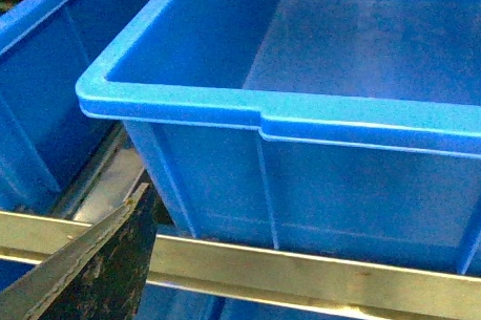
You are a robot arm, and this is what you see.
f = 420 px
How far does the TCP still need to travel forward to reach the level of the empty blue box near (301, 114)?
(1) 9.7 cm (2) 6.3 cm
(1) 9.7 cm
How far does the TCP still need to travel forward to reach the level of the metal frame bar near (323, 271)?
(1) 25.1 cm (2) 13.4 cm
(2) 13.4 cm
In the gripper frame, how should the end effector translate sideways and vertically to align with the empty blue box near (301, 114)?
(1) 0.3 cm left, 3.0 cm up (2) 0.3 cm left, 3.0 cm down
(2) 0.3 cm left, 3.0 cm down
